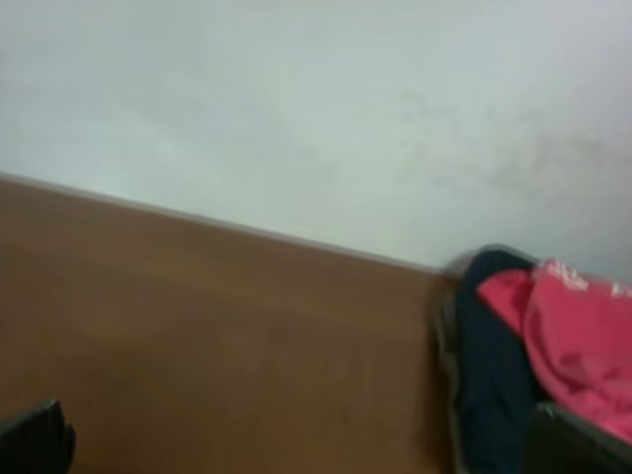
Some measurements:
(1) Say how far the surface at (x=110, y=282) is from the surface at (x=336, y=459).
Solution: 306 mm.
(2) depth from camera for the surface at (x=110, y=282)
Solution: 520 mm.
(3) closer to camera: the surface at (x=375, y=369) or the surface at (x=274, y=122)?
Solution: The surface at (x=375, y=369).
